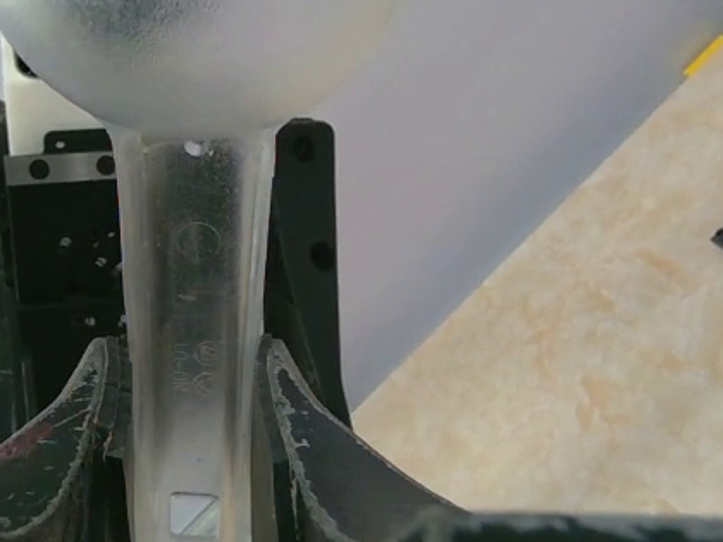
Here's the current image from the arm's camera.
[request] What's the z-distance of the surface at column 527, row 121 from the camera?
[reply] 80.5 cm.
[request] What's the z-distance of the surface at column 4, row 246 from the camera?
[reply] 19.4 cm.
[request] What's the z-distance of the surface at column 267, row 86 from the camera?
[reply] 9.8 cm.
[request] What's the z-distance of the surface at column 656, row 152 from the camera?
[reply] 73.5 cm.
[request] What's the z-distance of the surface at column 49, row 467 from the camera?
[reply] 7.9 cm.
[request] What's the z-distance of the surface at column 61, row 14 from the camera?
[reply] 8.7 cm.
